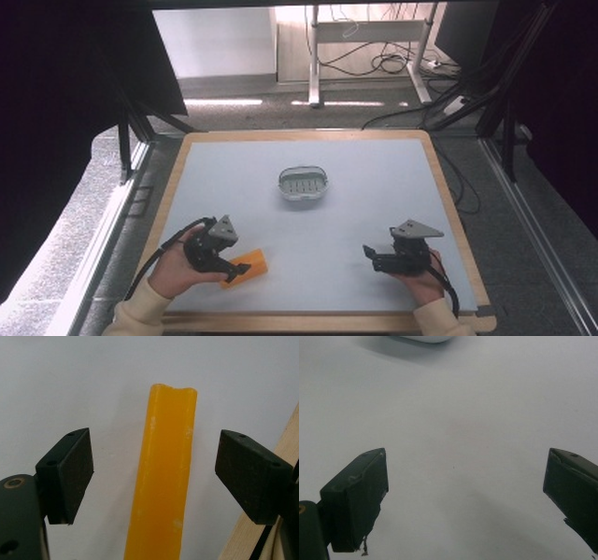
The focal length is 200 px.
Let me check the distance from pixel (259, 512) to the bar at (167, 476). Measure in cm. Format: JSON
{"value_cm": 4.9}
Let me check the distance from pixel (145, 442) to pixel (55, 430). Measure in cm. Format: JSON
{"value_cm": 10.3}
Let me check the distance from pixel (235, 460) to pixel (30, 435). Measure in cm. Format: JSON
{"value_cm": 17.0}
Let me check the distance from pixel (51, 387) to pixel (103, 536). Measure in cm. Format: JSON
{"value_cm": 14.3}
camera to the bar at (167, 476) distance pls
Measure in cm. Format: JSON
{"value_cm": 11.5}
